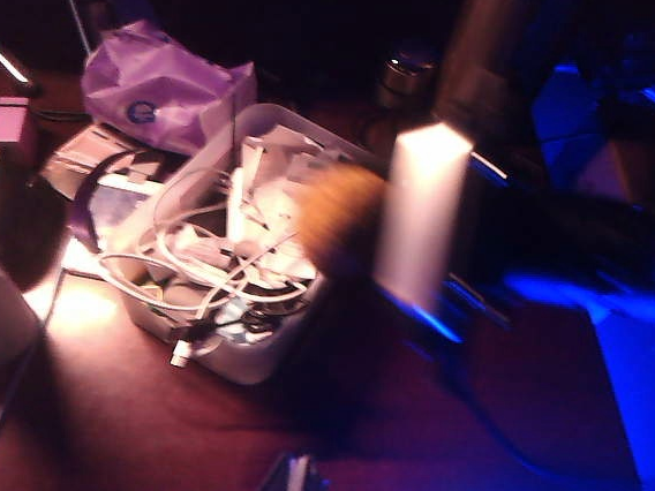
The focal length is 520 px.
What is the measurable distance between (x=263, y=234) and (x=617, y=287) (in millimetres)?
277

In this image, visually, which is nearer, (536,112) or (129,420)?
(129,420)

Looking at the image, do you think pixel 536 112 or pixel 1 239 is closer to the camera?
pixel 1 239

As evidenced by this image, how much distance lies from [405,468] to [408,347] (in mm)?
105

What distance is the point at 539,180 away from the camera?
0.607 meters

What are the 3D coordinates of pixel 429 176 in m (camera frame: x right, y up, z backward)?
(0.039, 0.026, -0.197)

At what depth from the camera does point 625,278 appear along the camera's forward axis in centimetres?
24.0

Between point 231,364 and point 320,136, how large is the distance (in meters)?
0.218

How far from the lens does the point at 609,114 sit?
649 mm

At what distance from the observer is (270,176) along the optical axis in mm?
462

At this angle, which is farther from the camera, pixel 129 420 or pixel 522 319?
pixel 522 319

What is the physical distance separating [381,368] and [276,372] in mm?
92

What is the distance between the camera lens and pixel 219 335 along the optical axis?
0.368m

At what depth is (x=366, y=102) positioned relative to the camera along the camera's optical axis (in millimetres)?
640

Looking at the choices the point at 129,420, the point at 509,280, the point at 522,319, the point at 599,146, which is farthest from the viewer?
the point at 599,146

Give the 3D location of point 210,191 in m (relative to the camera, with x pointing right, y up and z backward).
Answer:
(-0.106, 0.048, -0.479)

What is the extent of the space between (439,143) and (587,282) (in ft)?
0.378

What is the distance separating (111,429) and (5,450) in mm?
73

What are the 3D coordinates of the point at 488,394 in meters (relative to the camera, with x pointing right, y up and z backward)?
(0.143, -0.133, -0.460)

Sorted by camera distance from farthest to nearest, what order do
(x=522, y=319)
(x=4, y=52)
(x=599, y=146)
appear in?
(x=599, y=146) > (x=4, y=52) > (x=522, y=319)

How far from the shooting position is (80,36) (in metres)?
0.577

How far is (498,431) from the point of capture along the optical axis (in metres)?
0.443

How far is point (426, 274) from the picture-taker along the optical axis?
266 millimetres
